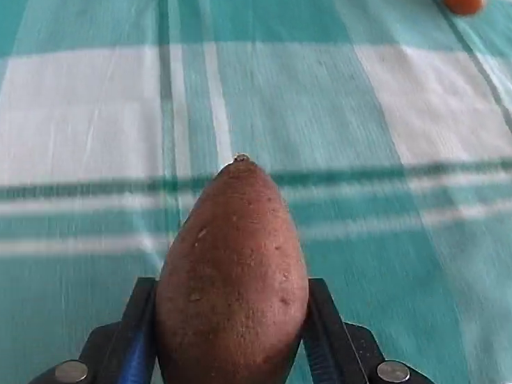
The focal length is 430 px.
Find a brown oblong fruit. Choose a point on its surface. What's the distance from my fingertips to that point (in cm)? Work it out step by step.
Where the fingertips would meet: pixel (227, 291), depth ≈ 13.1 cm
Brown oblong fruit: pixel (231, 291), depth ≈ 9.6 cm
Ahead = object depth - fingertip depth = 9.6 - 13.1 = -3.5 cm
Right of the fingertips ≈ 0.1 cm
Down from the fingertips ≈ -0.9 cm
Total distance = sqrt(ahead^2 + right^2 + down^2) = sqrt((-3.5)^2 + 0.1^2 + (-0.9)^2) = 3.6 cm
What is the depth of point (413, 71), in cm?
20.6
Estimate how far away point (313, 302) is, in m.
0.104
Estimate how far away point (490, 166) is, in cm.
17.8
